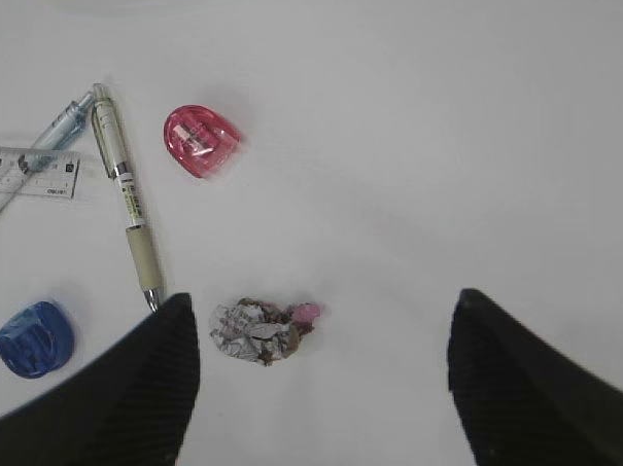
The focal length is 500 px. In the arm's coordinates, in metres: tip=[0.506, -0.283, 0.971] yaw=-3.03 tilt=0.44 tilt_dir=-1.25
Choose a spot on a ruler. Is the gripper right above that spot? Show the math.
Ruler: at (25, 172)
Where the gripper would land: (343, 241)
Offset right in the picture ≈ -0.200 m
Offset up in the picture ≈ 0.042 m
Picture right, in the arm's axes = (cos(yaw), sin(yaw)) = (cos(-3.03), sin(-3.03)) = (-0.994, -0.111)
Picture up, in the arm's axes = (-sin(yaw), cos(yaw)) = (0.111, -0.994)
Move = offset right * picture right + offset up * picture up = -0.200 * (-0.994, -0.111) + 0.042 * (0.111, -0.994) = (0.203, -0.020) m
New position = tip + move = (0.506, -0.283) + (0.203, -0.020) = (0.709, -0.303) m
Distance to move = sqrt(0.203^2 + (-0.020)^2) = 0.204 m
Lined up (within 0.02 m)? 0.204 >= 0.02, so no
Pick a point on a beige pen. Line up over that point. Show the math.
Beige pen: at (107, 126)
Where the gripper would land: (343, 241)
Offset right in the picture ≈ -0.147 m
Offset up in the picture ≈ 0.071 m
Picture right, in the arm's axes = (cos(yaw), sin(yaw)) = (cos(-3.03), sin(-3.03)) = (-0.994, -0.111)
Picture up, in the arm's axes = (-sin(yaw), cos(yaw)) = (0.111, -0.994)
Move = offset right * picture right + offset up * picture up = -0.147 * (-0.994, -0.111) + 0.071 * (0.111, -0.994) = (0.154, -0.054) m
New position = tip + move = (0.506, -0.283) + (0.154, -0.054) = (0.660, -0.337) m
Distance to move = sqrt(0.154^2 + (-0.054)^2) = 0.163 m
Lined up to begin with (within 0.02 m)? 0.163 >= 0.02, so no
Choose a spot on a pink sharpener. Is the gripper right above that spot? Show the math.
Pink sharpener: at (201, 139)
Where the gripper would land: (343, 241)
Offset right in the picture ≈ -0.086 m
Offset up in the picture ≈ 0.062 m
Picture right, in the arm's axes = (cos(yaw), sin(yaw)) = (cos(-3.03), sin(-3.03)) = (-0.994, -0.111)
Picture up, in the arm's axes = (-sin(yaw), cos(yaw)) = (0.111, -0.994)
Move = offset right * picture right + offset up * picture up = -0.086 * (-0.994, -0.111) + 0.062 * (0.111, -0.994) = (0.092, -0.052) m
New position = tip + move = (0.506, -0.283) + (0.092, -0.052) = (0.598, -0.335) m
Distance to move = sqrt(0.092^2 + (-0.052)^2) = 0.106 m
Lined up (within 0.02 m)? 0.106 >= 0.02, so no
